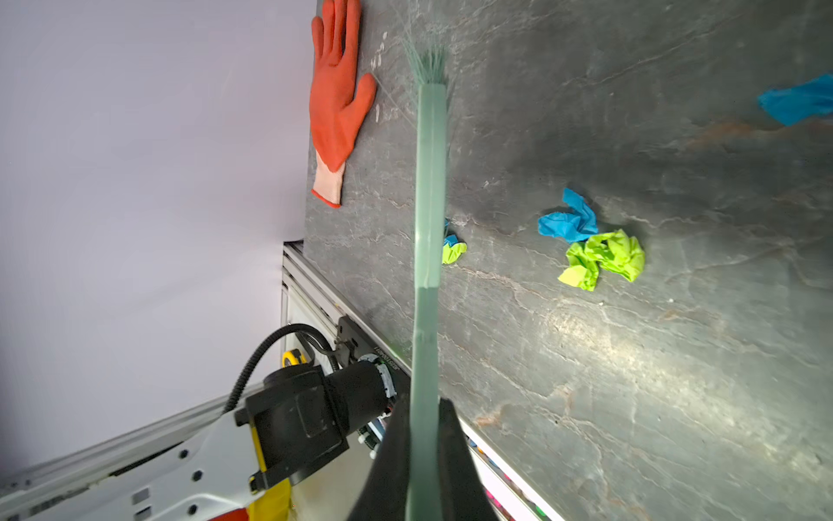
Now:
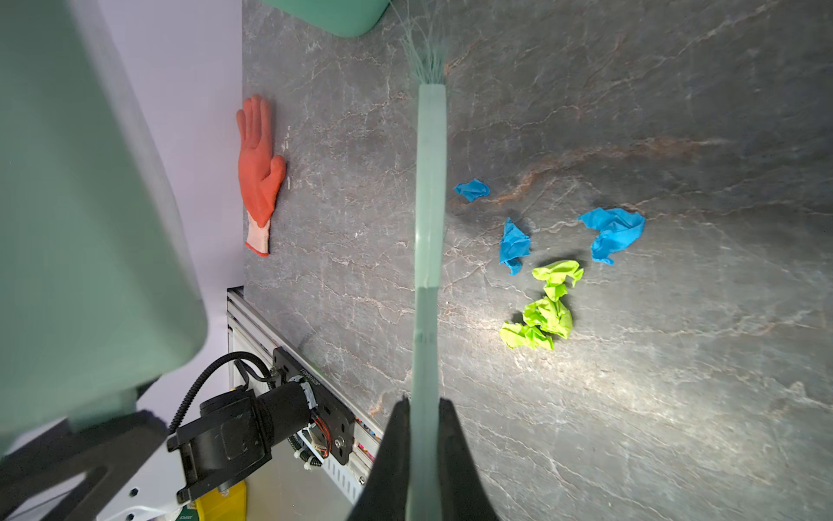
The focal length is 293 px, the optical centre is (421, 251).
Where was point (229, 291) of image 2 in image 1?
[286, 244]
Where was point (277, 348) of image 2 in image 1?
[344, 317]
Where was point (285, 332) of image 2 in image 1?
[356, 301]
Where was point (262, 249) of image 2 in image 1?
[333, 198]
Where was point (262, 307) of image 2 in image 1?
[326, 267]
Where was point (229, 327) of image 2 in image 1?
[284, 284]
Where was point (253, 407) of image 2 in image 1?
[324, 386]
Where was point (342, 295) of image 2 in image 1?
[449, 266]
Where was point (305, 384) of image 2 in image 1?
[382, 367]
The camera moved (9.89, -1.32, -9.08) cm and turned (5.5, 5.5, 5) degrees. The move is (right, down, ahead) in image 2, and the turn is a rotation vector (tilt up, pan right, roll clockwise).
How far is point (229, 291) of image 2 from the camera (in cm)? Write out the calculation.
Match in image 1: (286, 244)
Lens distortion: small
With the camera's turn undone = (286, 244) rotated by (-5.5, -5.5, -5) degrees = (251, 286)
Disparity in x = 251 − 229 = 22 px
Pixels from centre = 251 − 421 = -170 px
Depth = (focal length × move right − pixels from centre × move ahead) ÷ disparity = (293 × 9.89 − (-170) × (-9.08)) ÷ 22 = (2897.77 − 1543.6) ÷ 22 = 1354.17 ÷ 22 = 61.6 cm
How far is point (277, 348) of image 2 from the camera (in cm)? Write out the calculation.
Match in image 1: (344, 317)
Lens distortion: small
With the camera's turn undone = (344, 317) rotated by (-5.5, -5.5, -5) degrees = (318, 358)
Disparity in x = 318 − 277 = 41 px
Pixels from centre = 318 − 421 = -103 px
Depth = (focal length × move right − pixels from centre × move ahead) ÷ disparity = (293 × 9.89 − (-103) × (-9.08)) ÷ 41 = (2897.77 − 935.24) ÷ 41 = 1962.53 ÷ 41 = 47.9 cm
